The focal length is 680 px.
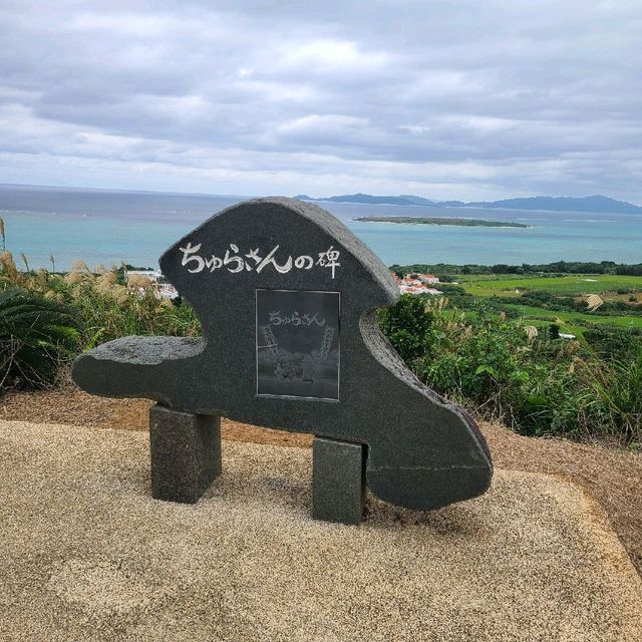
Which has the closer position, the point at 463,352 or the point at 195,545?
the point at 195,545

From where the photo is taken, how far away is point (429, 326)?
23.2ft

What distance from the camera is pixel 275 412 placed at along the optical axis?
429cm

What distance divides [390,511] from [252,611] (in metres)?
1.39

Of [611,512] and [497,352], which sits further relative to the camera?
[497,352]

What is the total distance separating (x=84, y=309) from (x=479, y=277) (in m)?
7.03

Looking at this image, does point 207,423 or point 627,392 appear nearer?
point 207,423

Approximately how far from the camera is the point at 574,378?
7.14 meters

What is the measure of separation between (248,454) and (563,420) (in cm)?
318

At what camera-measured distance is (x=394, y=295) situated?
13.1 ft

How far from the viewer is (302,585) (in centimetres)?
366

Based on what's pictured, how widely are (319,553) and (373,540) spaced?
0.37 metres

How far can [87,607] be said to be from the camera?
345cm

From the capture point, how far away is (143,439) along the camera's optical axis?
226 inches

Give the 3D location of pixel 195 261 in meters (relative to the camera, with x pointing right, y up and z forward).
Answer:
(-0.78, 0.37, 4.21)

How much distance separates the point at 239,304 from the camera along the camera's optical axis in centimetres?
420

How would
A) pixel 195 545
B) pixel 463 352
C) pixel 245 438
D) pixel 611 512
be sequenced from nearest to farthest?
pixel 195 545 → pixel 611 512 → pixel 245 438 → pixel 463 352

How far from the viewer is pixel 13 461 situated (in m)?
5.22

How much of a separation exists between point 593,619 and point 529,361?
443 cm

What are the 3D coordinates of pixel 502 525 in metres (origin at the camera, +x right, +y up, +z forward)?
(1.18, -1.33, 4.39)

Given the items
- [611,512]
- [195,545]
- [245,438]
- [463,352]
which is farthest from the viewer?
[463,352]

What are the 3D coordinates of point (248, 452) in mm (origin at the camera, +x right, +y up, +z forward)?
(-591, -1073, 5496)

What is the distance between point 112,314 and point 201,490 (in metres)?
4.11
